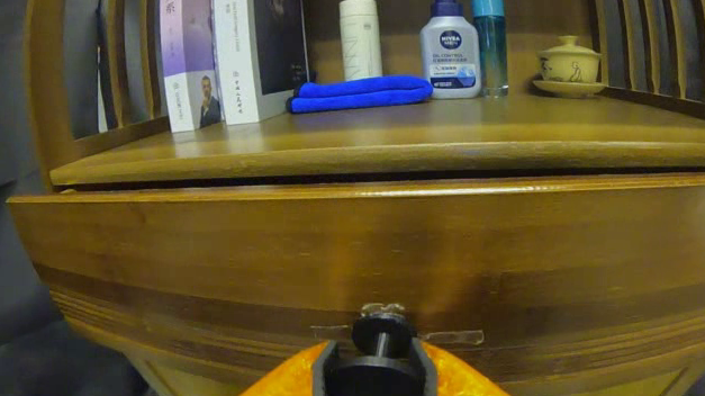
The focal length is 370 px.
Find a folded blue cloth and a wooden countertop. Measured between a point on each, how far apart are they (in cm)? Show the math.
Folded blue cloth: at (360, 95), depth ~ 33.0 cm
Wooden countertop: at (431, 143), depth ~ 15.5 cm
Difference in the image plane ~ 9.5 cm
Depth difference = 33.0 - 15.5 = 17.5 cm
Total distance = sqrt(difference in the image plane**2 + depth difference**2) = sqrt(9.5**2 + 17.5**2) = 19.9 cm
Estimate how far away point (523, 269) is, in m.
0.129
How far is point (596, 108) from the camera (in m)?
0.265
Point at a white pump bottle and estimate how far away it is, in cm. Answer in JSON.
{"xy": [360, 24], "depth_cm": 35.8}
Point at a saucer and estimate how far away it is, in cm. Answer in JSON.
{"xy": [569, 88], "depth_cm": 34.7}
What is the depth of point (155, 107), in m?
0.328
